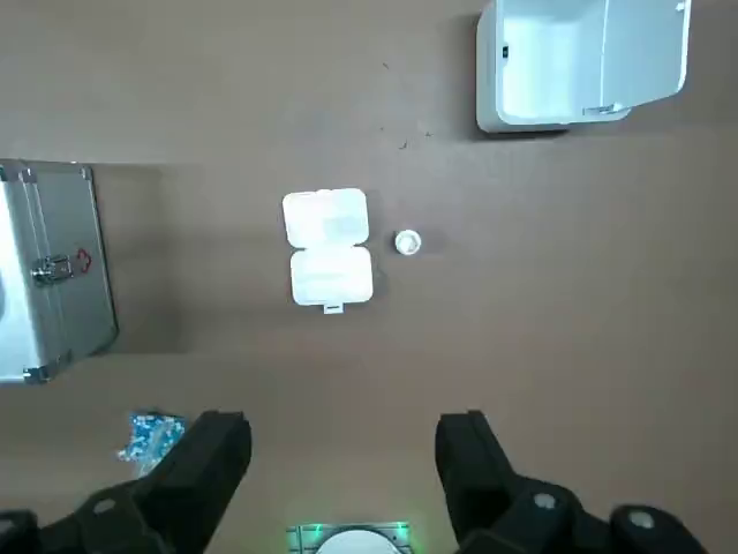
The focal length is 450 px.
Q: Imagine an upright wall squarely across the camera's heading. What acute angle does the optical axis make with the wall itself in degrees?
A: 12
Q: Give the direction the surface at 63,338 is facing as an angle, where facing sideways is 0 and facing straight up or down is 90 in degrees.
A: 0
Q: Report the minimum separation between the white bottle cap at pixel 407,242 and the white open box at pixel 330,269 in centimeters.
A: 4
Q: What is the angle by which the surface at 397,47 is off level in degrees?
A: 0
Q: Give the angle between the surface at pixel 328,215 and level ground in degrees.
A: 11
